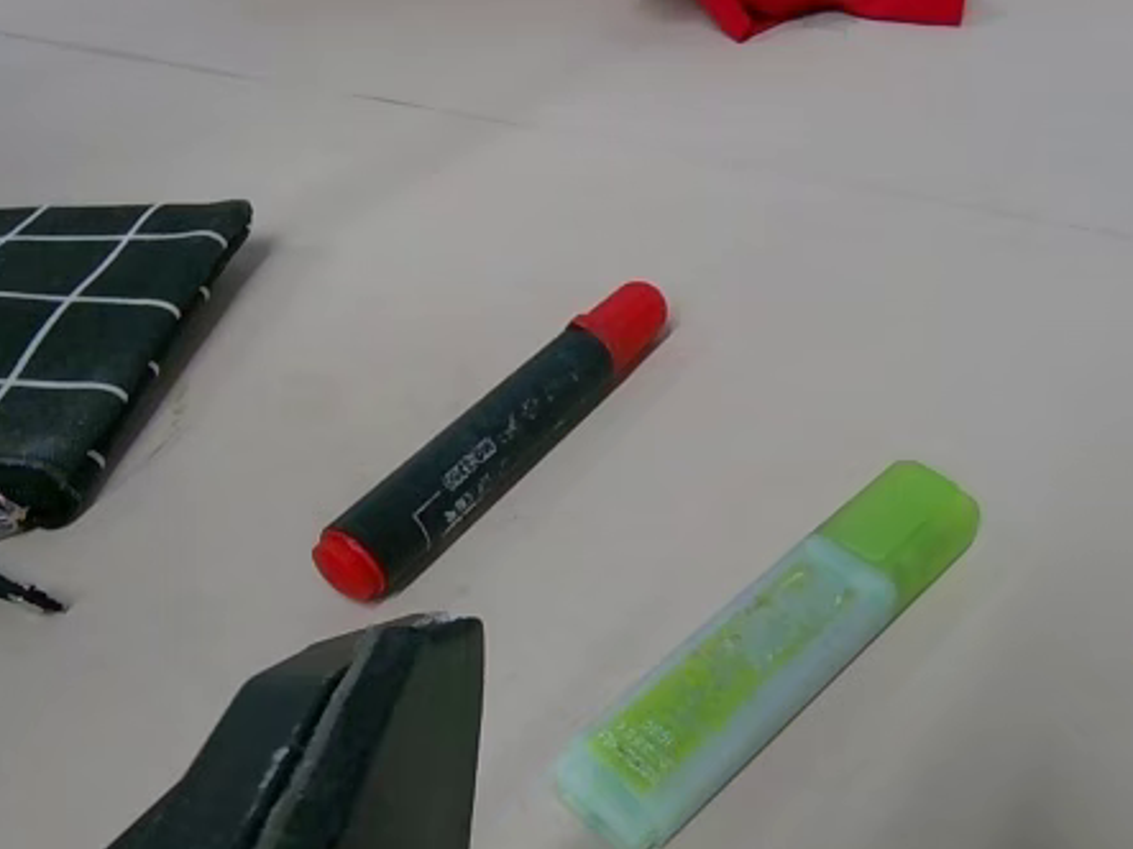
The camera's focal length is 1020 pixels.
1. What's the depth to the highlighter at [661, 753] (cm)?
16.5 cm
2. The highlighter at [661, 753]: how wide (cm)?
2.2 cm
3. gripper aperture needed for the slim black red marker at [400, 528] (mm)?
17 mm
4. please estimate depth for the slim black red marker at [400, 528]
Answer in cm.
19.9 cm
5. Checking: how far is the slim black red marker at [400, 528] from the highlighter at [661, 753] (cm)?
7.3 cm
